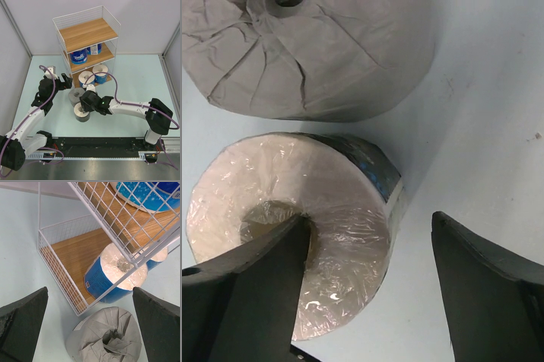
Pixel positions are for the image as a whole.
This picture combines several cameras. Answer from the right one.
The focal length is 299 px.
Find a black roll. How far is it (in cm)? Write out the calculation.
Position in the image: (338, 189)
Opposite edges: (221, 151), (382, 281)
Size in pixels = √((382 - 221)² + (281 - 151)²) = 207 px
Actual size ≈ 9.5 cm
Distance from the camera = focal length · actual size / size in pixels = 299 · 9.5 / 207 = 13.7 cm
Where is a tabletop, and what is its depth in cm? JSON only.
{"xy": [506, 114], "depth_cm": 20.3}
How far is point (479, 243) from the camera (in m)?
0.101
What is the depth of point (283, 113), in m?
0.116
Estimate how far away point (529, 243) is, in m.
0.212
